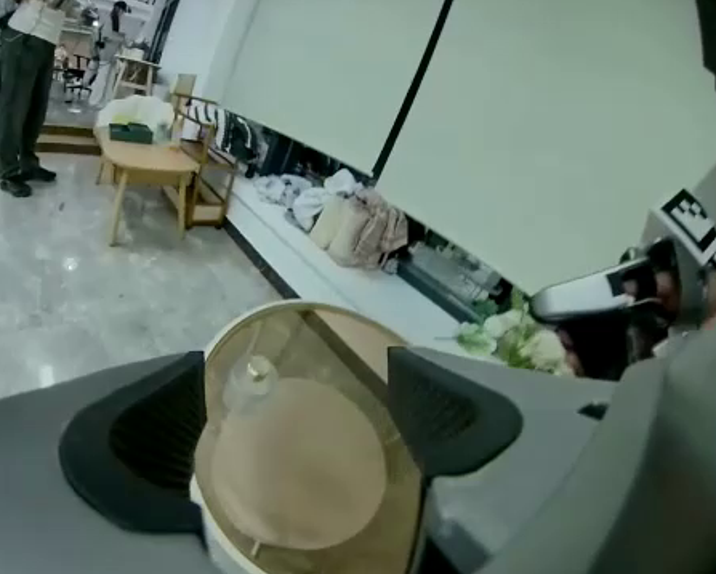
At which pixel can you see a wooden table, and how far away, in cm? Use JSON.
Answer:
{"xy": [152, 175], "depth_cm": 79.2}

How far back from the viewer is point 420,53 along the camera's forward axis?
802 millimetres

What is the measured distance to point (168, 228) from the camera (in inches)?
47.08

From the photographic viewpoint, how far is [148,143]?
0.926 m

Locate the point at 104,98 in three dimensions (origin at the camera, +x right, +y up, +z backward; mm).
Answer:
(-3146, 2290, -1388)

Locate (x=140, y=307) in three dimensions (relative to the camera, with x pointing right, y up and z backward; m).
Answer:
(-0.873, -0.128, -0.758)

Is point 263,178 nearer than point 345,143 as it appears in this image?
No

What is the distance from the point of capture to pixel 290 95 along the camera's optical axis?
1.196m

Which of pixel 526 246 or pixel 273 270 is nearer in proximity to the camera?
pixel 526 246

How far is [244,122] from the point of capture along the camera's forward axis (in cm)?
111.7

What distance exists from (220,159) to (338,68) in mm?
901

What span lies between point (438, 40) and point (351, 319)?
4.036 ft

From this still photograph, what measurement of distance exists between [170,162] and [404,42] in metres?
1.347

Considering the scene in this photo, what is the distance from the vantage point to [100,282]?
690mm

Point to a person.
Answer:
(34, 56)

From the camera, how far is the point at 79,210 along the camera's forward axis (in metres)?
0.811

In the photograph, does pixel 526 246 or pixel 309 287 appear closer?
pixel 526 246

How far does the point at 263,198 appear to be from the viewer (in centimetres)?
122.0

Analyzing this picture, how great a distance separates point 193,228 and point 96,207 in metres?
0.683
